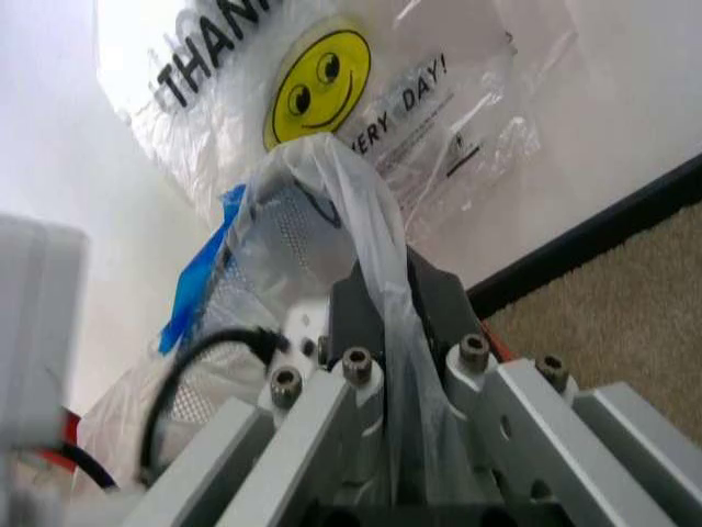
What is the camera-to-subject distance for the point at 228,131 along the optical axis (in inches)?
13.44

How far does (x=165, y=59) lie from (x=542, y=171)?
41.1 centimetres

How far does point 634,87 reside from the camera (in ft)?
1.209

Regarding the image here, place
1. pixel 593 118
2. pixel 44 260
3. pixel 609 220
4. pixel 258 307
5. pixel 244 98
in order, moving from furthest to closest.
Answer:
pixel 609 220, pixel 593 118, pixel 244 98, pixel 258 307, pixel 44 260

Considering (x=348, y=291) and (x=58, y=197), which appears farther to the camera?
(x=58, y=197)

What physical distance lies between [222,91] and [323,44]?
0.099m

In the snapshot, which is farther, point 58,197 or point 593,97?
point 58,197

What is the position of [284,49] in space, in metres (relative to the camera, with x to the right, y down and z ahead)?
(-0.058, -0.148, 0.325)

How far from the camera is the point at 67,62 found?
380 millimetres

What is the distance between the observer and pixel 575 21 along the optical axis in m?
0.335

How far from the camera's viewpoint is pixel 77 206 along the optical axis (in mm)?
478

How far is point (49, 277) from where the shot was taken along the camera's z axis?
0.298 feet

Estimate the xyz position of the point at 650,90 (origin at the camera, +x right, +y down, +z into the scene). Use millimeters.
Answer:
(318, -137, 370)

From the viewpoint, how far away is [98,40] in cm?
32.4

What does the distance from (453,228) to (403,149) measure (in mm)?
132

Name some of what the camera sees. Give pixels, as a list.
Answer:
- garbage bag (328, 186)

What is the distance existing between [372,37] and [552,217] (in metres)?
0.290

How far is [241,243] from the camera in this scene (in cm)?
20.9
